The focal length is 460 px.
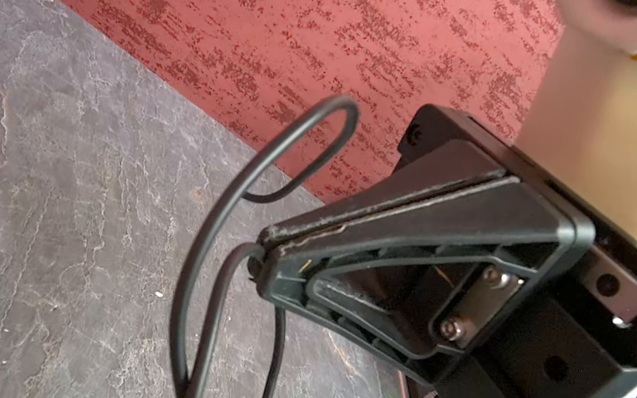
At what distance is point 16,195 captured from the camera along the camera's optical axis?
0.287 metres

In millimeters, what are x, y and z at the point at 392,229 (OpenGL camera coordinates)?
(19, -8, -132)

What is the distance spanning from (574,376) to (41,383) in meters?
0.242

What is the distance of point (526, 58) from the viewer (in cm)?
61.3

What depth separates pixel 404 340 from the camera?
0.156 meters

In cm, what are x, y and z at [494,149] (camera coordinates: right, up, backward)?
(5.4, 1.3, -16.6)

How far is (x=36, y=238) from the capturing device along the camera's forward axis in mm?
277

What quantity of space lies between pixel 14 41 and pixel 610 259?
0.436 metres

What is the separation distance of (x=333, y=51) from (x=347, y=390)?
365 millimetres

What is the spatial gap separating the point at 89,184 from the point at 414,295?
281mm

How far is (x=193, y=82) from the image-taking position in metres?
0.596

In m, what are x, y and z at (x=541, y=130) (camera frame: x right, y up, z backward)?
(0.069, 0.019, -0.170)

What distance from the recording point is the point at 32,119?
33.9 cm

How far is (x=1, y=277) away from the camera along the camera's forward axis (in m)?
0.244

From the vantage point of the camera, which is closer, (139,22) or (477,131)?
(477,131)

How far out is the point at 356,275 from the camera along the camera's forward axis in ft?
0.531

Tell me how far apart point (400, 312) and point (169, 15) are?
498 millimetres

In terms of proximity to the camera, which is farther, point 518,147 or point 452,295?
point 518,147

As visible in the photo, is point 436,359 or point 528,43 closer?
point 436,359

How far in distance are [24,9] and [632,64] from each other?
46.9cm

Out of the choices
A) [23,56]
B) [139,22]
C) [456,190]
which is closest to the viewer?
[456,190]

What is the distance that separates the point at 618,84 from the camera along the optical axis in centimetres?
14.4

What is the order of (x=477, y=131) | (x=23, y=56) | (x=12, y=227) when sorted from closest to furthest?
1. (x=477, y=131)
2. (x=12, y=227)
3. (x=23, y=56)
